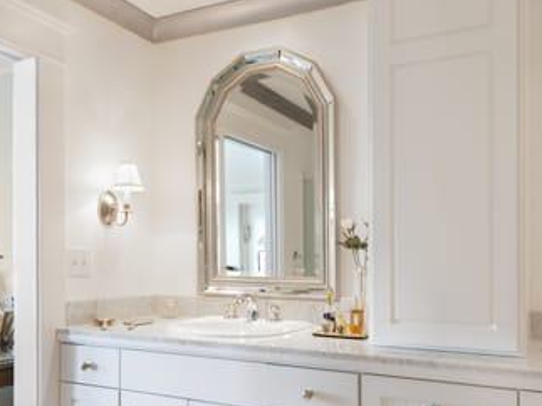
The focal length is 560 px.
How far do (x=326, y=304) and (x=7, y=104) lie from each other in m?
2.21

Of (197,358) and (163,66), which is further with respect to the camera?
(163,66)

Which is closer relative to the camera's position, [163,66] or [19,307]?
[19,307]

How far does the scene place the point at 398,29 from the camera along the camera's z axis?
1894mm

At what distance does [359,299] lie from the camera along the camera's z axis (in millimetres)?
2281

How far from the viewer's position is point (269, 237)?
8.35 feet

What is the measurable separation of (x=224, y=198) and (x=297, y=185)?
392mm

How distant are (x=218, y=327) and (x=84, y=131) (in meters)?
1.03

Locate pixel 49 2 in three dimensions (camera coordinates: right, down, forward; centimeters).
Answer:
(-90, -80, 230)

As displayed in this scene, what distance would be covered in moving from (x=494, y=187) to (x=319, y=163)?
2.87ft

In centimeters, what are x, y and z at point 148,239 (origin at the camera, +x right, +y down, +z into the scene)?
(-62, 18, 277)

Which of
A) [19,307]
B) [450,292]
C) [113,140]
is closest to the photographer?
[450,292]

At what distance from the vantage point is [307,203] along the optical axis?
2463 mm

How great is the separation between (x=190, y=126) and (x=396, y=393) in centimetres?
168

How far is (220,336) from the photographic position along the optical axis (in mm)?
2050

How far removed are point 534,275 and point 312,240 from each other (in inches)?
34.6

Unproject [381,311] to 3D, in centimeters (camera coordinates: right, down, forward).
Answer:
(37, 36, 184)

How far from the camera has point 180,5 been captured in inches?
106

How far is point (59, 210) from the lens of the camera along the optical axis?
2263 millimetres

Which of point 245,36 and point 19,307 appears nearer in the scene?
point 19,307

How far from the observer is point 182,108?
111 inches

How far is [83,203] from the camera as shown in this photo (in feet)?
7.83

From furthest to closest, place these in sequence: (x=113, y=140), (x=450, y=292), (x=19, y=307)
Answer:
1. (x=113, y=140)
2. (x=19, y=307)
3. (x=450, y=292)
